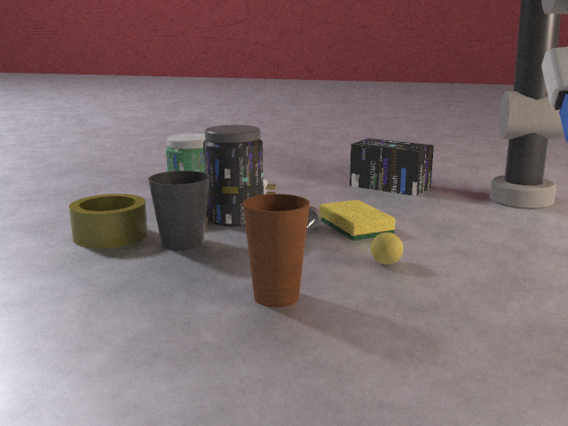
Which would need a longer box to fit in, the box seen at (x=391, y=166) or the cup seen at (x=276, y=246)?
box
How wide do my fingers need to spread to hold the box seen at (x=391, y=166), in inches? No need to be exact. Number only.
4
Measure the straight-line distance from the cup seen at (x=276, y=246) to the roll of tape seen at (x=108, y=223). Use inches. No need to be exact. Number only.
12
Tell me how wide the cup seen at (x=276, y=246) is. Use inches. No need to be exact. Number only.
2
